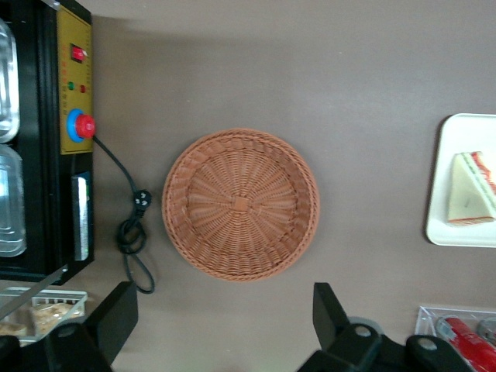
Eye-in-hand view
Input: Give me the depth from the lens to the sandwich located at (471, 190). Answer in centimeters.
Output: Approx. 54.8 centimetres.
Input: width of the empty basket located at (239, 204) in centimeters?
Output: Approx. 29.1 centimetres.
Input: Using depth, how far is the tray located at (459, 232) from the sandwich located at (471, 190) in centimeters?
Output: Approx. 11.5 centimetres.
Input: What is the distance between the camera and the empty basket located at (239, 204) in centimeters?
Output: Approx. 59.8 centimetres.
